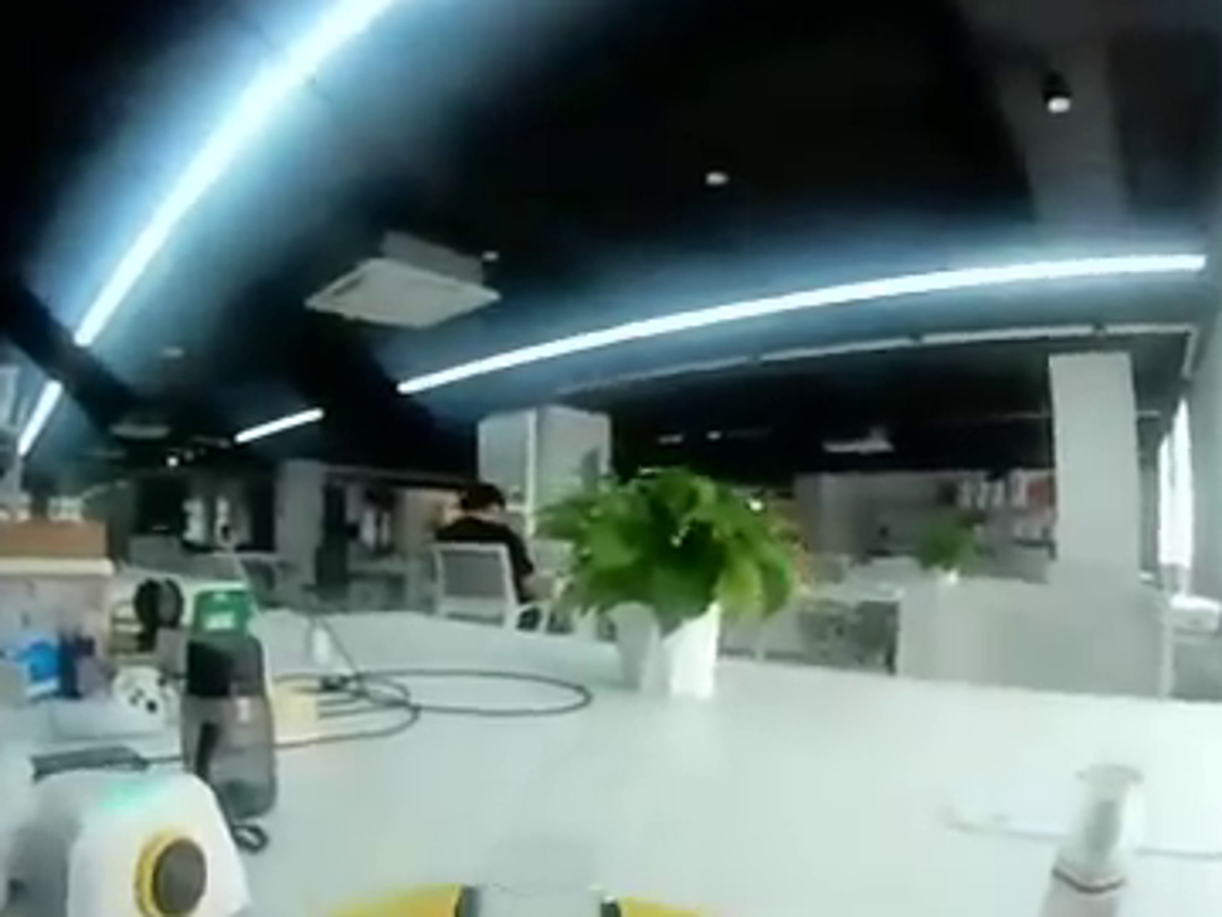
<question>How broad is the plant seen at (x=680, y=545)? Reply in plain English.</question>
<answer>The breadth of the plant seen at (x=680, y=545) is about 21.0 cm.</answer>
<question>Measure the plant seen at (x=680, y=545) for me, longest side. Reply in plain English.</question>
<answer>Judging from the image, the plant seen at (x=680, y=545) is about 29.7 cm long.</answer>
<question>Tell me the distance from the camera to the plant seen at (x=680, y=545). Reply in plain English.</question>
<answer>The image puts the plant seen at (x=680, y=545) at a depth of 91.5 cm.</answer>
